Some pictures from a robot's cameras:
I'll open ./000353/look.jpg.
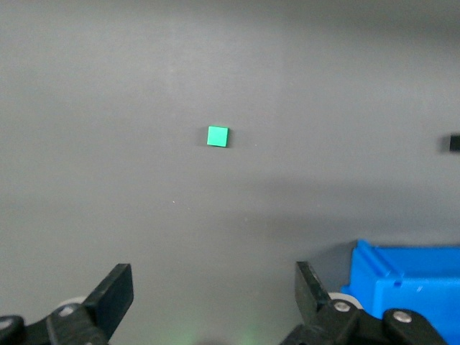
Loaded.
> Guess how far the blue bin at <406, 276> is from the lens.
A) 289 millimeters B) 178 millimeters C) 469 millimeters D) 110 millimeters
C) 469 millimeters
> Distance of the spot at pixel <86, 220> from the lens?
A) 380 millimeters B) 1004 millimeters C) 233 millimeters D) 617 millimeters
D) 617 millimeters
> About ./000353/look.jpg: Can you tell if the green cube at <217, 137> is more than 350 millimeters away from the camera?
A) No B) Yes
B) Yes
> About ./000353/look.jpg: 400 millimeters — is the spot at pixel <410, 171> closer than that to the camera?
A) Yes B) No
B) No
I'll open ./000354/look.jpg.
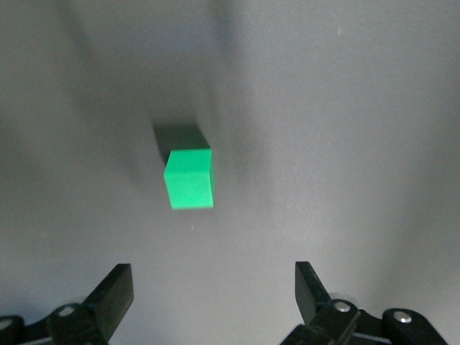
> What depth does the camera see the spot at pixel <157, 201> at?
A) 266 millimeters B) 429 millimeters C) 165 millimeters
A) 266 millimeters
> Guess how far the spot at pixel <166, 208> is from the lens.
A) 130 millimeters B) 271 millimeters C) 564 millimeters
B) 271 millimeters
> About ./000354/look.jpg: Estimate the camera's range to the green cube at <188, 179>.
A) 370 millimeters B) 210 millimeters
B) 210 millimeters
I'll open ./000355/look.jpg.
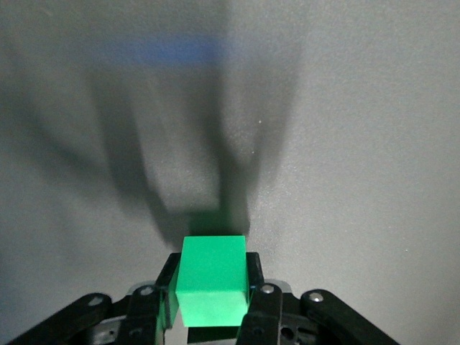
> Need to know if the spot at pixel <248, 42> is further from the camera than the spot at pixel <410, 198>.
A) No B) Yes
A) No
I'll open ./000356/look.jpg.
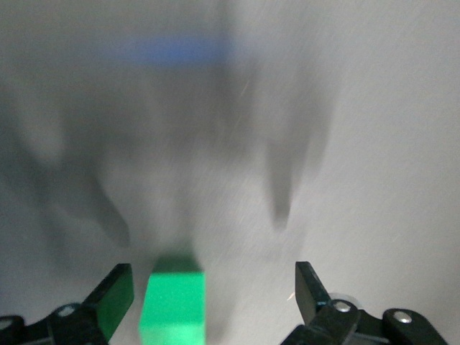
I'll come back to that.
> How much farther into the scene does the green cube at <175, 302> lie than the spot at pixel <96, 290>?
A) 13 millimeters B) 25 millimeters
B) 25 millimeters
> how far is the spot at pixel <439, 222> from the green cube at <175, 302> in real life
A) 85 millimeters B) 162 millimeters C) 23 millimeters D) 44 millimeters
B) 162 millimeters
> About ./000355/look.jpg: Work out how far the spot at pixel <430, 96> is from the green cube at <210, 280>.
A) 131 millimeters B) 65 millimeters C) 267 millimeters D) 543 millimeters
A) 131 millimeters
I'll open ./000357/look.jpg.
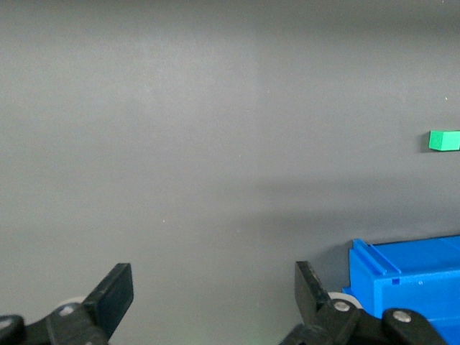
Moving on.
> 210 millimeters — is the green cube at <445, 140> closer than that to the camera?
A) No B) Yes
A) No
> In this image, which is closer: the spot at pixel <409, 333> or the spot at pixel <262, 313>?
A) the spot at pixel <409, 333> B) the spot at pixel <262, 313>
A) the spot at pixel <409, 333>
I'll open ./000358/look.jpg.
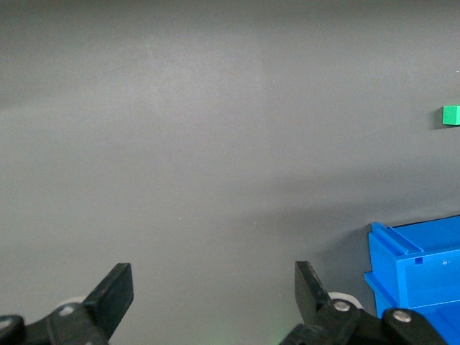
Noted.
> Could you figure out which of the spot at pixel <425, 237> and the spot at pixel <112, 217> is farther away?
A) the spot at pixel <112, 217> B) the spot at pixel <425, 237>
A) the spot at pixel <112, 217>
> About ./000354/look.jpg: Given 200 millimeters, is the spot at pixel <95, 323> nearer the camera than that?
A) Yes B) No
A) Yes
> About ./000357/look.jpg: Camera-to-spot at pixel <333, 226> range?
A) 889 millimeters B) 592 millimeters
B) 592 millimeters
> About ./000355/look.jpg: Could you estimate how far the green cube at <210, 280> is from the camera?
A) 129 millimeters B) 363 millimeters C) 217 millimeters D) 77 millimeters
A) 129 millimeters
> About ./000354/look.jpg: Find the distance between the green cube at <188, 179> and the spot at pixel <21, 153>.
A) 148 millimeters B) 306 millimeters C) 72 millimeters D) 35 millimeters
A) 148 millimeters
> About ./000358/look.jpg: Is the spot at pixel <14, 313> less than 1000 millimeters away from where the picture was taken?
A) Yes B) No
A) Yes
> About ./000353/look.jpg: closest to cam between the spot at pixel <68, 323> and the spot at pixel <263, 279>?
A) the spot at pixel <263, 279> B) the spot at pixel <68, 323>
B) the spot at pixel <68, 323>
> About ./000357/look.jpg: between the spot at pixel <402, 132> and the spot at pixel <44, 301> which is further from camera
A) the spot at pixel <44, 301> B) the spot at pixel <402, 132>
A) the spot at pixel <44, 301>
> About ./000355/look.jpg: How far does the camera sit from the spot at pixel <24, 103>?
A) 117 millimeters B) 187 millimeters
A) 117 millimeters
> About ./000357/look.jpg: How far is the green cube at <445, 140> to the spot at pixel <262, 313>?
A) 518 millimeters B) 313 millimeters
A) 518 millimeters
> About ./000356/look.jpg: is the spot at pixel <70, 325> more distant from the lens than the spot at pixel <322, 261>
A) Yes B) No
B) No
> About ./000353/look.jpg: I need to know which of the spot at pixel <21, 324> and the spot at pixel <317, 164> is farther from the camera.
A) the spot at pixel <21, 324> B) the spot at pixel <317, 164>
B) the spot at pixel <317, 164>
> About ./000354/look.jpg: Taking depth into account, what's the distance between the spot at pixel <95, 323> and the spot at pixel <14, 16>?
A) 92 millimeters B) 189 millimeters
B) 189 millimeters
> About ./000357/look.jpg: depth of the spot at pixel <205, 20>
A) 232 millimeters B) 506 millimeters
B) 506 millimeters
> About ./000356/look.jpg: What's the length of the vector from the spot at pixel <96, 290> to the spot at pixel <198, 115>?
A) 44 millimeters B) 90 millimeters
B) 90 millimeters
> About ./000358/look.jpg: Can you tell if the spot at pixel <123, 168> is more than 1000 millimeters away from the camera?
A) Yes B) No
B) No
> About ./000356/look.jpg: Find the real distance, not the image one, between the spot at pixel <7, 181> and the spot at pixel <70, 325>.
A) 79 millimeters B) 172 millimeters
A) 79 millimeters
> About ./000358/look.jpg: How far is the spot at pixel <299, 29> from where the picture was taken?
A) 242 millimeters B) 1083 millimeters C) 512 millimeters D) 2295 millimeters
C) 512 millimeters
